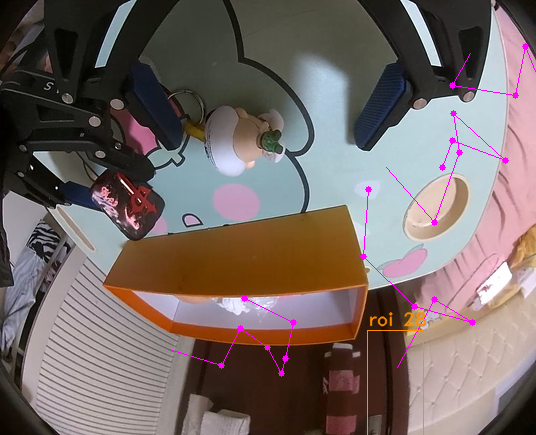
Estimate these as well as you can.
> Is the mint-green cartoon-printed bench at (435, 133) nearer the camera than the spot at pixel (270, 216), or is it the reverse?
The mint-green cartoon-printed bench at (435, 133).
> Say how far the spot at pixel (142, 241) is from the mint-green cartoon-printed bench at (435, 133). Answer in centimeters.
27.9 cm.
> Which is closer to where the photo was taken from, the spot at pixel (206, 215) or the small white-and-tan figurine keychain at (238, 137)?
The small white-and-tan figurine keychain at (238, 137).
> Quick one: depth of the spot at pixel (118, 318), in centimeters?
43.3 cm.
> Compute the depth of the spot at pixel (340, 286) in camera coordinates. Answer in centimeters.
9.7 cm.
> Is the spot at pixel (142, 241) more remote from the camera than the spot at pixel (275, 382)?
No.
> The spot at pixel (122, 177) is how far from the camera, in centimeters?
11.7 cm.
